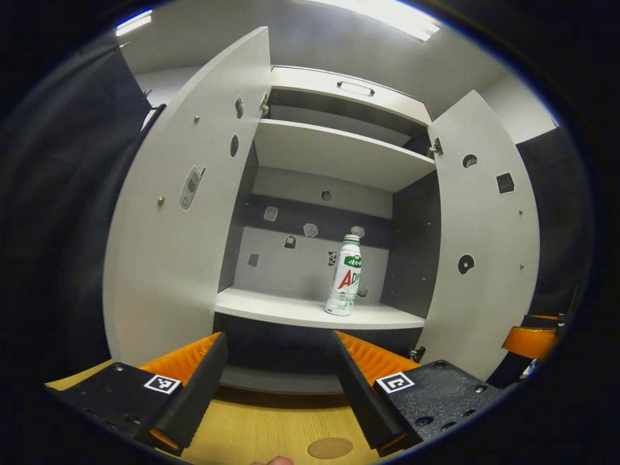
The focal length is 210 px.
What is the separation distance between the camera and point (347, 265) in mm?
454

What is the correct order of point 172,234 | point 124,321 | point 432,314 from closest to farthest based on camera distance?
point 124,321
point 172,234
point 432,314

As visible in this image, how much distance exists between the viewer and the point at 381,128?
22.92 inches

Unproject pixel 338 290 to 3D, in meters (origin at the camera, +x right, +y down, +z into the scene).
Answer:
(0.067, 0.151, 0.455)

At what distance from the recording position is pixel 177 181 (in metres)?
0.161

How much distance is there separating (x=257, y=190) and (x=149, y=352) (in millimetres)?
626

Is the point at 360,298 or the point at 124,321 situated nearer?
the point at 124,321

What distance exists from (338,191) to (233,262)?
0.446m

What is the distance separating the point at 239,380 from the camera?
1.143 ft

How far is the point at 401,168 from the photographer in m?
0.550

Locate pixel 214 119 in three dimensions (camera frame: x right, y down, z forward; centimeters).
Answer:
(-11.1, -16.1, 19.9)

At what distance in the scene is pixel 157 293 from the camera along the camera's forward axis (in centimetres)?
14.8

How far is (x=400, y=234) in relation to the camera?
2.183 feet

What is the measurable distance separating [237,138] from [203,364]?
35.8cm

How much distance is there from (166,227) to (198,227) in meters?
0.074

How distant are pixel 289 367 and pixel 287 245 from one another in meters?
0.432

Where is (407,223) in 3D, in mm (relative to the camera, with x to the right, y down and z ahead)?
(322, -35, 629)

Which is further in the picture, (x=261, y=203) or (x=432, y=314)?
(x=261, y=203)

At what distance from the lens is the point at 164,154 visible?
0.128 meters

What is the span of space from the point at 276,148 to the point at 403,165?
0.375 metres

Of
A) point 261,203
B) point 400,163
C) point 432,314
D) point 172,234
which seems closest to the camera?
point 172,234

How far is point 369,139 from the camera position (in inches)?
18.13

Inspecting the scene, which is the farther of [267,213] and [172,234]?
[267,213]
